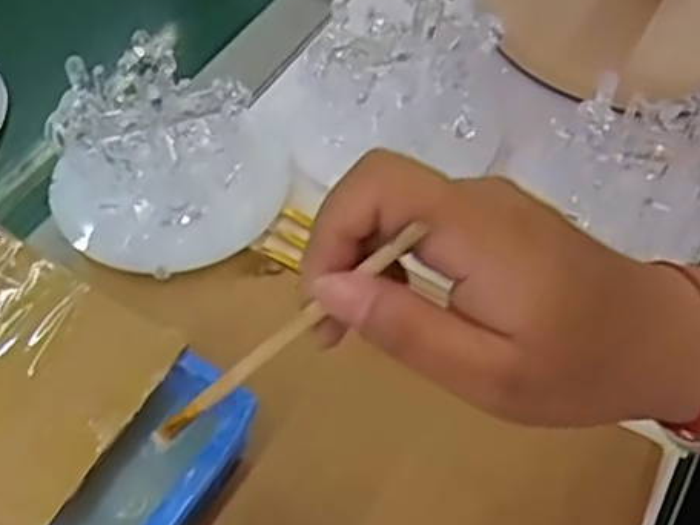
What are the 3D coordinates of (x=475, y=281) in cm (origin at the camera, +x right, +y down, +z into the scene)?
(3.5, 0.5, 25.3)

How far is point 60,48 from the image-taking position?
51.80 inches

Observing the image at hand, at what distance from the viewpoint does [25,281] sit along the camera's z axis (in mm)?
377

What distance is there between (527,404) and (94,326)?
197 mm

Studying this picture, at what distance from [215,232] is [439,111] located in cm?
14.6

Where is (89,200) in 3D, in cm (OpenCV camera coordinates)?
(-14.1, -3.4, 47.0)

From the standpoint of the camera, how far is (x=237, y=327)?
440 mm

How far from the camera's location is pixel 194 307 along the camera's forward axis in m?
0.442

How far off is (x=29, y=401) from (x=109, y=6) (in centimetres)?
106.1

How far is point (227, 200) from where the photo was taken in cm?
49.4

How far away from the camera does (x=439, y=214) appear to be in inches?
9.84

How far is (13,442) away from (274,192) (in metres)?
0.214

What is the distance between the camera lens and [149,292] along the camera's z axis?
444mm

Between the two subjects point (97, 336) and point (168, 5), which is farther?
point (168, 5)

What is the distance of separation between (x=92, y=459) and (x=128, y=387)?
0.116 ft

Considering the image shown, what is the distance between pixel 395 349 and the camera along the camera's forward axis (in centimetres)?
26.1

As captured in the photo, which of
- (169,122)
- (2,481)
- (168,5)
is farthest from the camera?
(168,5)

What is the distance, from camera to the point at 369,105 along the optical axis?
19.10 inches

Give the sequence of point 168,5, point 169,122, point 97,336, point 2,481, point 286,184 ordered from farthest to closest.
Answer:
point 168,5, point 286,184, point 169,122, point 97,336, point 2,481

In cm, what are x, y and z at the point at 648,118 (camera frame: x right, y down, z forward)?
(16.2, -7.9, 50.0)

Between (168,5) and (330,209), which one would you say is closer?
(330,209)

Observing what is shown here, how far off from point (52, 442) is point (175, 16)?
1.077 metres
